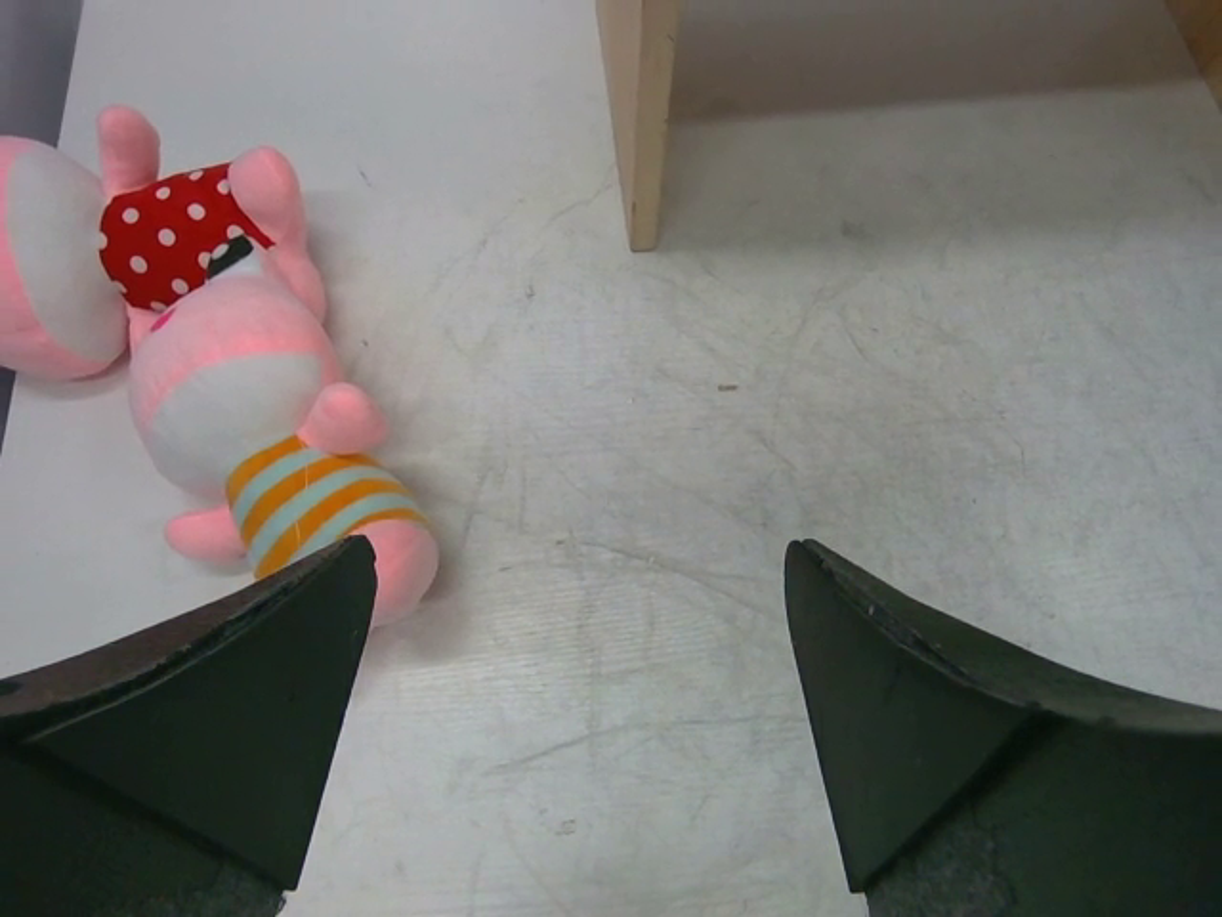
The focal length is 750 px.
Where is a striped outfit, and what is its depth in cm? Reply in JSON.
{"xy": [298, 497], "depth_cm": 30.9}
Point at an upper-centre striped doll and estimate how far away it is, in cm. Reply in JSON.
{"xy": [249, 415], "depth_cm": 31.1}
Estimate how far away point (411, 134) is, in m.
0.466
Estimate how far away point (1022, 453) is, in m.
0.393
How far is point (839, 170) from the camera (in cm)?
45.5
